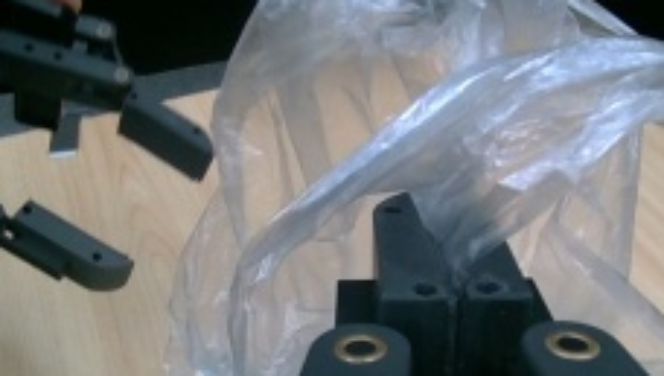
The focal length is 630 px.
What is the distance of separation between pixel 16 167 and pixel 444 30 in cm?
44.1

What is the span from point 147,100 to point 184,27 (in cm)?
109.4

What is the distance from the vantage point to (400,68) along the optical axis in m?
0.152

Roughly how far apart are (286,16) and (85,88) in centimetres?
11.9

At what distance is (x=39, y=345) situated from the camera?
1.273 ft

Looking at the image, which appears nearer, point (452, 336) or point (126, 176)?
point (452, 336)

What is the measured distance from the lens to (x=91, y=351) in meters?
0.386

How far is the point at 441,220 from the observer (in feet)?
0.366

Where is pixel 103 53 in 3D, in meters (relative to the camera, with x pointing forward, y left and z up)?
(0.256, 0.089, 0.053)

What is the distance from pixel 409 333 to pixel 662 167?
517 mm

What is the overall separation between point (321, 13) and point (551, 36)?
56 millimetres

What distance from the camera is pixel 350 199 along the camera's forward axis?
0.116 m

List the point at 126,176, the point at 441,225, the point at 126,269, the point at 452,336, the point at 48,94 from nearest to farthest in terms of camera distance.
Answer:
the point at 452,336 < the point at 441,225 < the point at 126,269 < the point at 48,94 < the point at 126,176

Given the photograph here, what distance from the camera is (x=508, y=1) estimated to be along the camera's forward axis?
15.3cm

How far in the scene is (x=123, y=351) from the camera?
38.7 centimetres

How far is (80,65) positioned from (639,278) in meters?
0.381

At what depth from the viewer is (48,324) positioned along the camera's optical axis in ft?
1.306

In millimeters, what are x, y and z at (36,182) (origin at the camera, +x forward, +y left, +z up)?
(489, 221, 4)

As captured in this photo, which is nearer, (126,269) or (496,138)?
(496,138)

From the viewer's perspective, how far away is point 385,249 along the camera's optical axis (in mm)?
91

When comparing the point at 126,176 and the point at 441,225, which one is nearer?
the point at 441,225

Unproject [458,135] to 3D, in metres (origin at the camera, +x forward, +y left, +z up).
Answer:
(0.119, -0.024, 0.010)

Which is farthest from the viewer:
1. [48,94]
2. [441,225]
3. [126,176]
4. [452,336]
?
[126,176]
